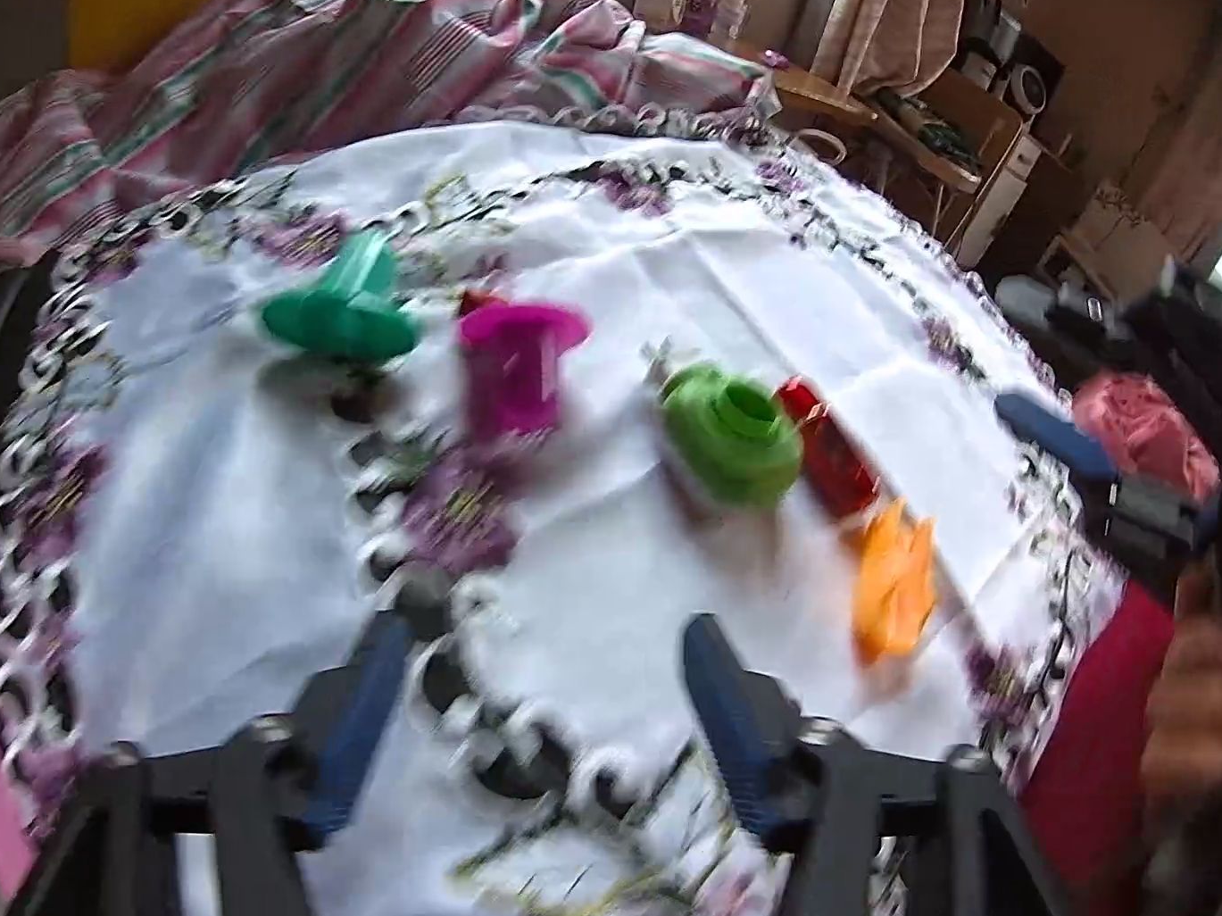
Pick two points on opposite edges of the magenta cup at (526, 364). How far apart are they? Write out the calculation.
Real size ~ 5.6 cm
Edge pixels: (520, 302), (533, 437)
Apparent size = sqrt((533 - 520)**2 + (437 - 302)**2) = 136 px
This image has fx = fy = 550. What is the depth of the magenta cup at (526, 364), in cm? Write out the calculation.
Depth = focal length * real size / apparent size = 550 * 5.6 / 136 = 22.6 cm
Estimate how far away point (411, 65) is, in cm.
39.5
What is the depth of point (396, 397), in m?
0.233
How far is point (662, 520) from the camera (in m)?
0.217
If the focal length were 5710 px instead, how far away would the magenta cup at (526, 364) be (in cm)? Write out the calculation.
Depth = focal length * real size / apparent size = 5710 * 5.6 / 136 = 235.1 cm
